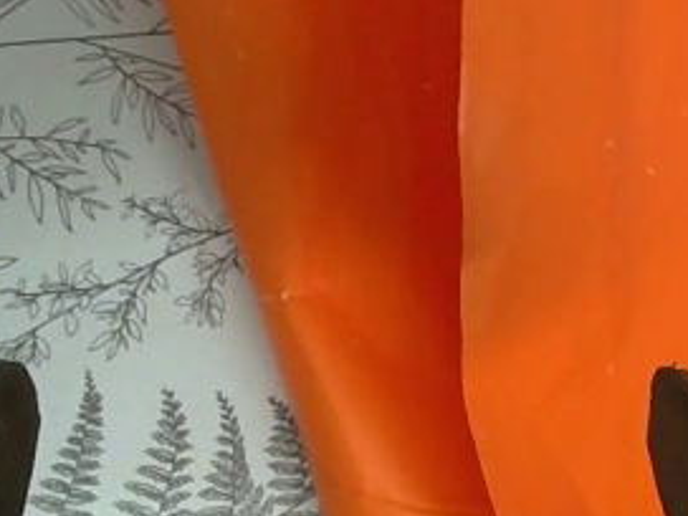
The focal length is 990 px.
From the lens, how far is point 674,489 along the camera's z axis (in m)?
0.14

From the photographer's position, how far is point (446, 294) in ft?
0.69

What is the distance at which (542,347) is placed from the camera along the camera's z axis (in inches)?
7.97

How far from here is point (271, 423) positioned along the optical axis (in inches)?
9.25

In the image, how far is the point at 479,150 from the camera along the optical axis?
180mm

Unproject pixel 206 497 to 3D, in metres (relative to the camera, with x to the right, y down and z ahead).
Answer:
(-0.032, 0.056, 0.230)

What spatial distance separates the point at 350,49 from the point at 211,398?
86 millimetres

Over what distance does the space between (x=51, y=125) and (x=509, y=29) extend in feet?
0.32

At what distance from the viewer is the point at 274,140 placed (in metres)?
0.20

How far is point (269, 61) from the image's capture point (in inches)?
7.80

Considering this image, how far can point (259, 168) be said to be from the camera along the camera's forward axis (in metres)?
0.20

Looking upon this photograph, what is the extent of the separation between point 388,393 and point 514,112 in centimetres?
6.7

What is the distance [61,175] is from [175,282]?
3.4cm

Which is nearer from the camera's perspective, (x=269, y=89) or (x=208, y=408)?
(x=269, y=89)

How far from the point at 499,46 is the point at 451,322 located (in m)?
0.06

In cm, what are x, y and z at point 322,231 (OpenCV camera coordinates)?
(-0.4, -0.5, 20.6)

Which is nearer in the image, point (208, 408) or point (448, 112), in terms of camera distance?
point (448, 112)

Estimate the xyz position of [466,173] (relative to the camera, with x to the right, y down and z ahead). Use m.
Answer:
(0.022, -0.015, 0.179)

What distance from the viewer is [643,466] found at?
227 mm

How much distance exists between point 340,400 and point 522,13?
88 millimetres

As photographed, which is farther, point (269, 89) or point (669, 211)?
point (669, 211)
